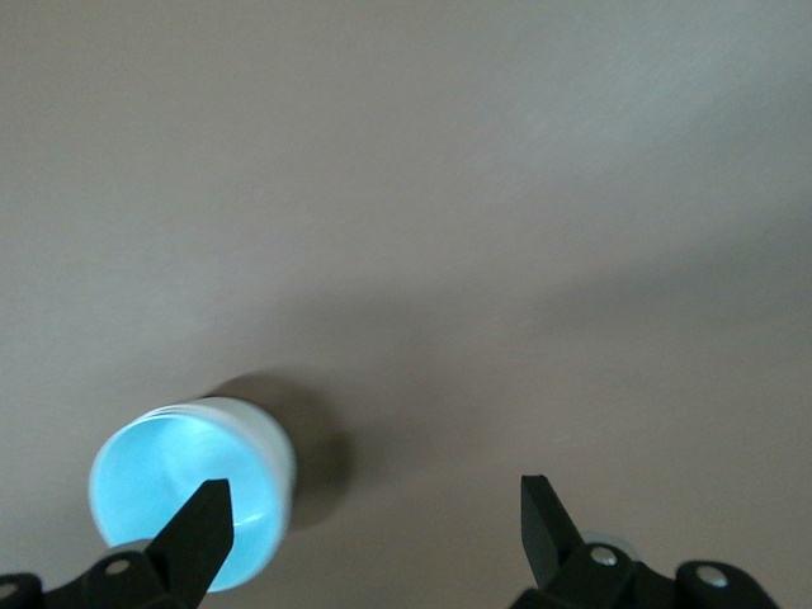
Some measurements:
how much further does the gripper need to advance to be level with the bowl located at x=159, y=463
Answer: 5.3 in
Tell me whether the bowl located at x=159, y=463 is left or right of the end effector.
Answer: left
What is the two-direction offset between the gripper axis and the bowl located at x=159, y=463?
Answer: 5.7 in left and 2.1 in down
